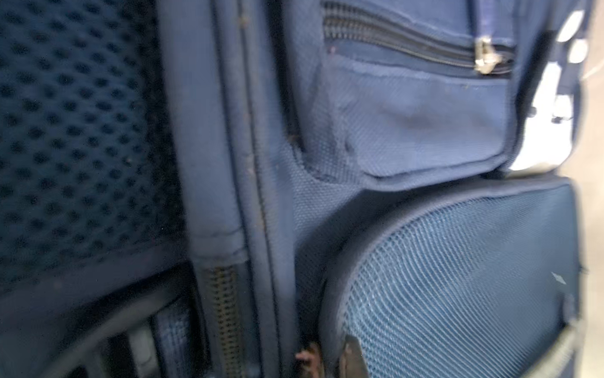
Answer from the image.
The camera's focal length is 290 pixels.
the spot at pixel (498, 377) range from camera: 0.134 m
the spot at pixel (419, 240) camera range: 0.102 m
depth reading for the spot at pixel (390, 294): 0.098 m
